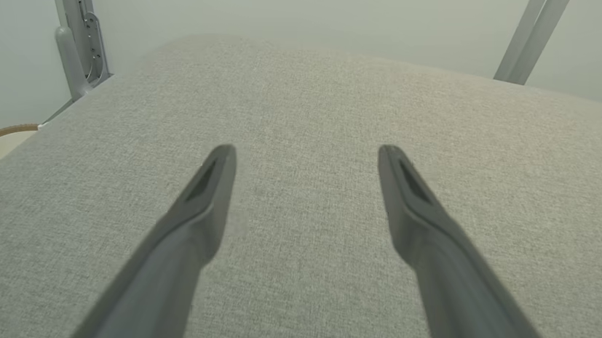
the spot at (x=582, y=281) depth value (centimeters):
23.5
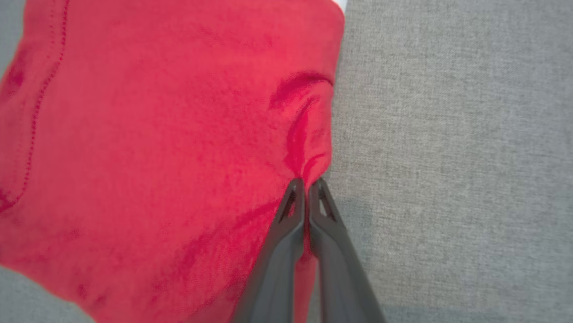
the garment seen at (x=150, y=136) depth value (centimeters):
13.1
